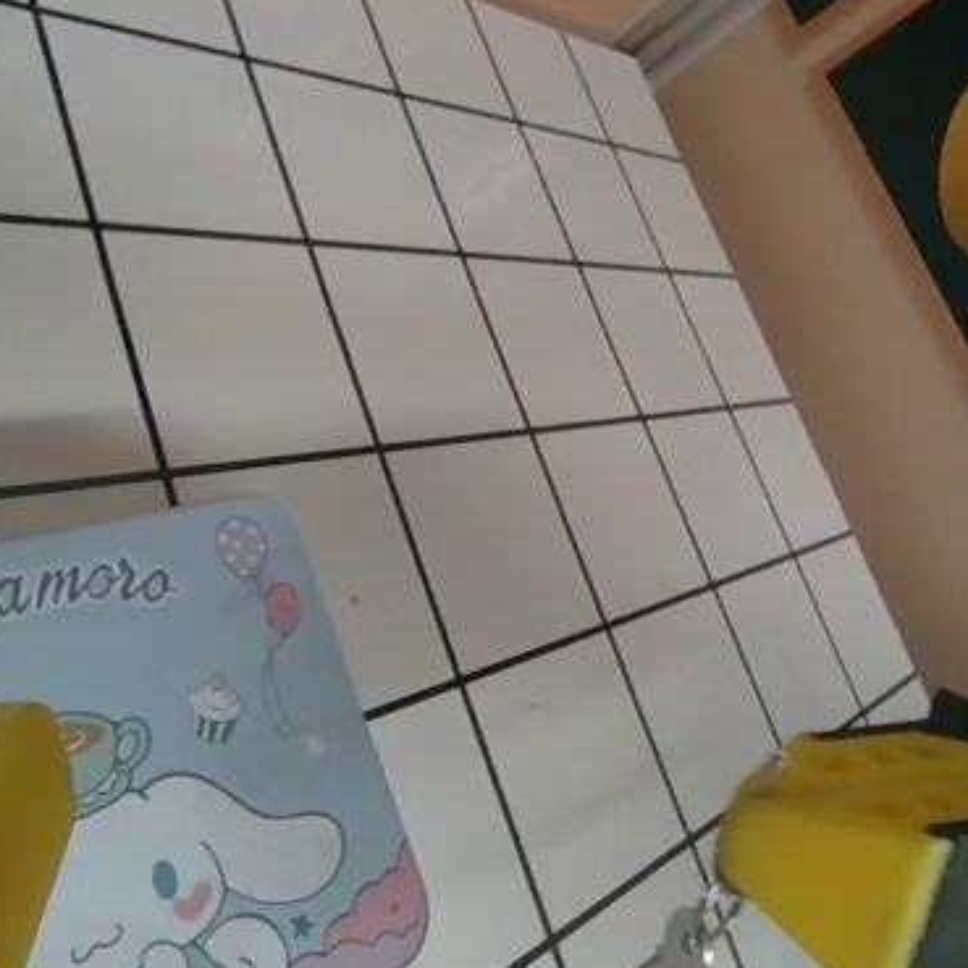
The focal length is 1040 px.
Left or right of the gripper: the cartoon-printed tin box @ column 242, row 861?
(a) right
(b) left
(b) left
Project the fingertip-to-cartoon-printed tin box @ column 242, row 861 vector onto the approach axis: how long is it?
(a) 0.194 metres
(b) 0.096 metres
(c) 0.393 metres
(b) 0.096 metres
Up or down, and how much, to bring the fingers in line with the cartoon-printed tin box @ column 242, row 861 in the wrist camera picture?
(a) down by 0.136 metres
(b) up by 0.136 metres
(a) down by 0.136 metres
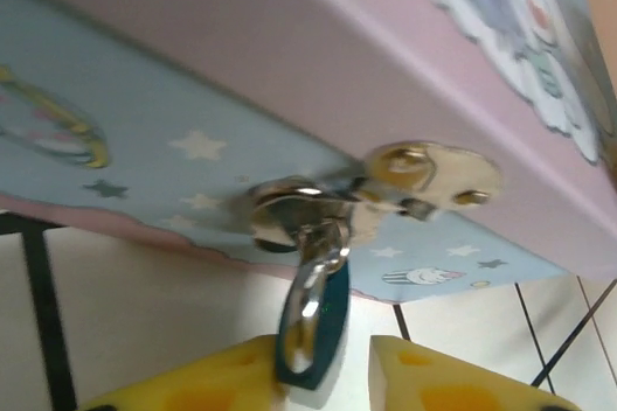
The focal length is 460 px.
Left or right of the gripper: the cartoon-printed tin box @ column 154, row 62?
(a) left
(b) right
(a) left
Up or down, and how much, to bring the fingers in line with the cartoon-printed tin box @ column 154, row 62 in the wrist camera picture?
(a) down by 0.064 metres
(b) up by 0.064 metres
(b) up by 0.064 metres
